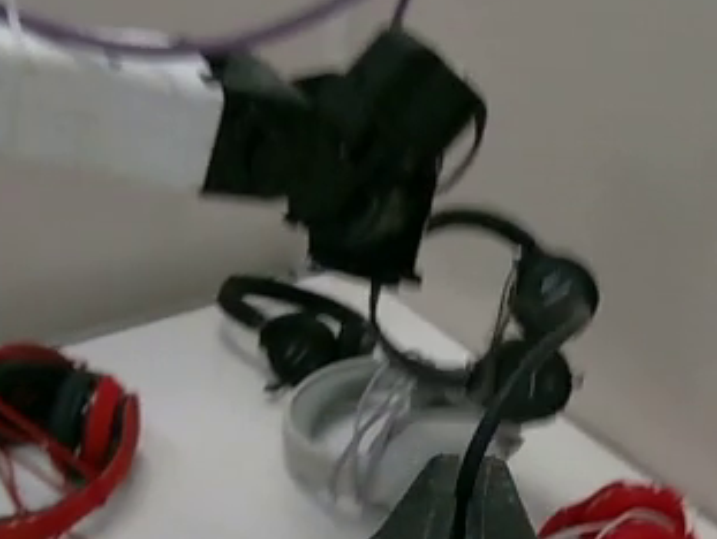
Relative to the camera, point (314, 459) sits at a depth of 75.8 centimeters.
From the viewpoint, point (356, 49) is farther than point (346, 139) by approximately 59.2 centimeters.
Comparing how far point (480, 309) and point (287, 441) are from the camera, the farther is point (480, 309).
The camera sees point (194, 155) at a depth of 43.5 centimeters.
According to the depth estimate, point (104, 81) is 40.7 centimeters from the camera.
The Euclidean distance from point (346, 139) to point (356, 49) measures 61.9 centimeters.
